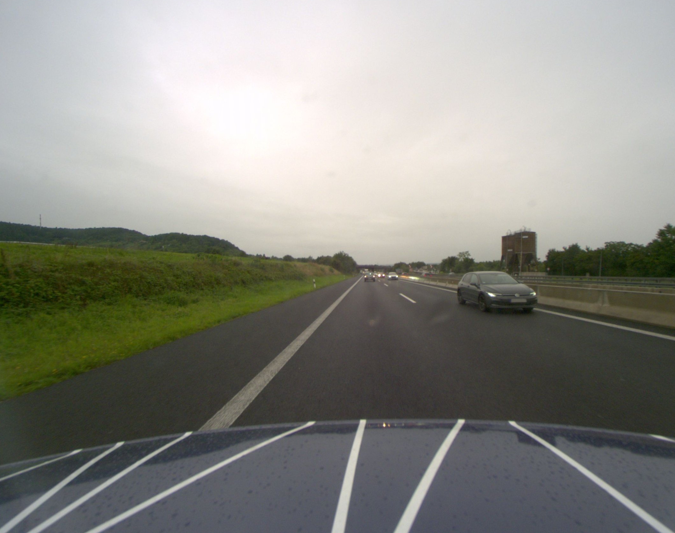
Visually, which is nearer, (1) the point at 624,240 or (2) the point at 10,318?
(2) the point at 10,318

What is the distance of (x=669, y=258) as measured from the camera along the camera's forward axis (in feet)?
172

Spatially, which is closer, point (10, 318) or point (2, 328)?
point (2, 328)

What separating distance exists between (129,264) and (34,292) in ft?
16.9

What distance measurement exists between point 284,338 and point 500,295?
8.02m

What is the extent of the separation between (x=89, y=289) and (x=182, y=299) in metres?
3.37

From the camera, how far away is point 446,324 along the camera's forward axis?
8.53 metres

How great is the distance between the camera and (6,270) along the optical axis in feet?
31.8

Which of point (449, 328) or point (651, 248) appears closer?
point (449, 328)

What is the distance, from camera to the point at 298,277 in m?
38.8

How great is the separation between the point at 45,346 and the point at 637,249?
9485 centimetres

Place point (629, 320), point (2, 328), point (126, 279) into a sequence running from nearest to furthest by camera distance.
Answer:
point (629, 320), point (2, 328), point (126, 279)

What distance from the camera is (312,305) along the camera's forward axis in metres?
15.5

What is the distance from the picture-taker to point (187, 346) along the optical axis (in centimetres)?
747

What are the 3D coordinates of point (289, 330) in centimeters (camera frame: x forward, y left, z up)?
(892, 141, -195)

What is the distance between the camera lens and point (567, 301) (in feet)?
32.2

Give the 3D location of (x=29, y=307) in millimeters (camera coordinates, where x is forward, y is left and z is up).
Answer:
(9174, 8758, -1193)

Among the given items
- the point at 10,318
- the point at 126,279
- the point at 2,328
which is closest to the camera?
the point at 2,328

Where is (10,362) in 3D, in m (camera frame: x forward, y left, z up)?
(6.46, 6.55, -1.96)

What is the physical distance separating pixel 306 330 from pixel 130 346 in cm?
434

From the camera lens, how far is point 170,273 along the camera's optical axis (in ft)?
54.2

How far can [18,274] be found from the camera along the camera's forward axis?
9.66 meters

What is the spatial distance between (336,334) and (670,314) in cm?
822
